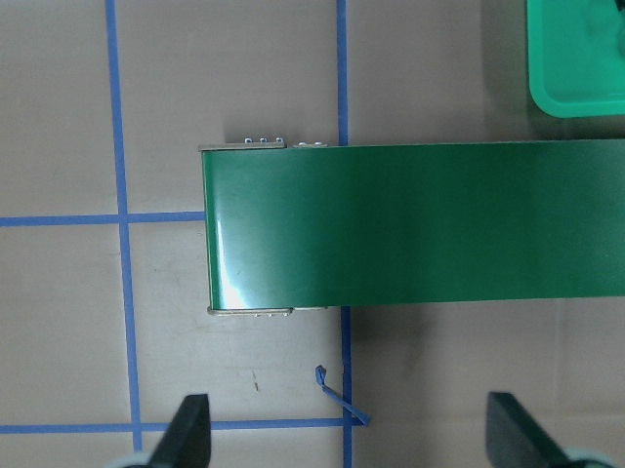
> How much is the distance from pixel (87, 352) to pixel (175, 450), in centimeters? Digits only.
45.8
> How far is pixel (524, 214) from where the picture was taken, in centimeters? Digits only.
42.0
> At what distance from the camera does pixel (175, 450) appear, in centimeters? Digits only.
11.1
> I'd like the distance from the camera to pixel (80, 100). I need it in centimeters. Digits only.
47.7
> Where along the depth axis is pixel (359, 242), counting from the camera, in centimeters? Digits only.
42.1
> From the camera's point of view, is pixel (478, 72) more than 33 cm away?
Yes.
